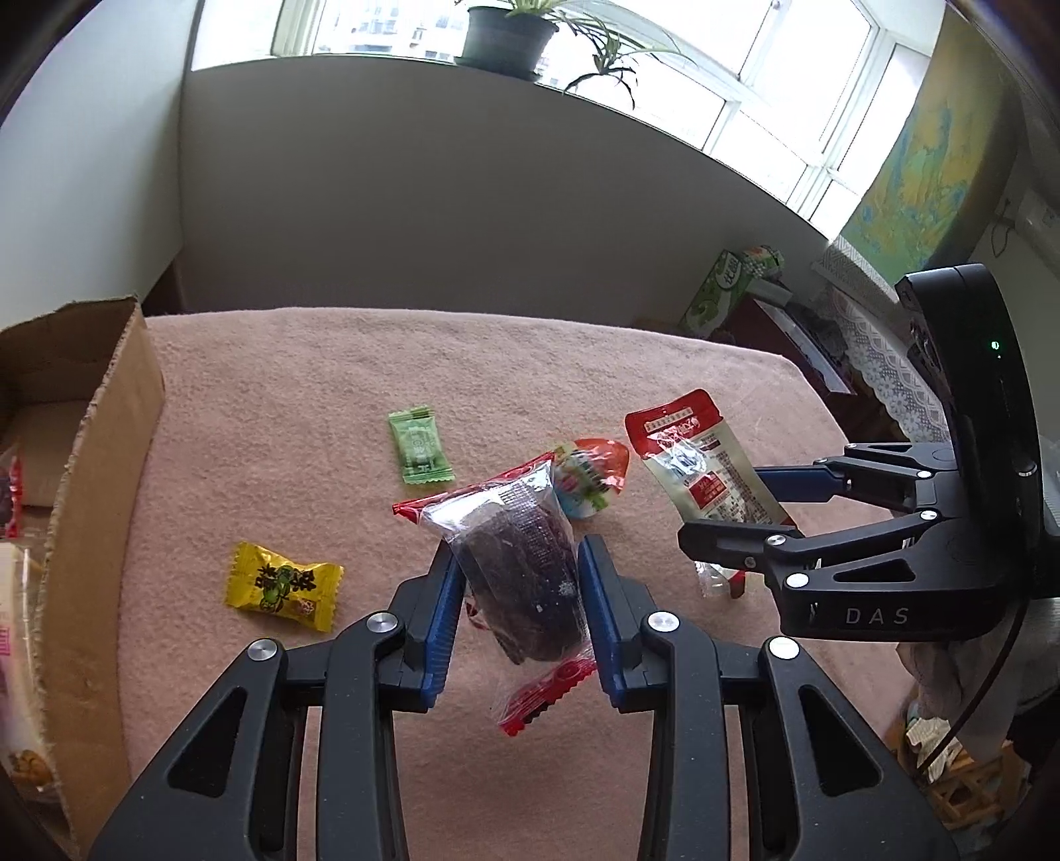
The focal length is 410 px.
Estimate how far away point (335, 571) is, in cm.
14.2
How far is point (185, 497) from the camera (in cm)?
14.1
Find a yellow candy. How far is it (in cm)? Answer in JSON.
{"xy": [266, 581], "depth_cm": 13.0}
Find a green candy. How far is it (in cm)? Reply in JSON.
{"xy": [414, 426], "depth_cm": 20.5}
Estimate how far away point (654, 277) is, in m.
0.831
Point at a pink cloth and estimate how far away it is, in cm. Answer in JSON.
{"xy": [273, 450], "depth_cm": 17.3}
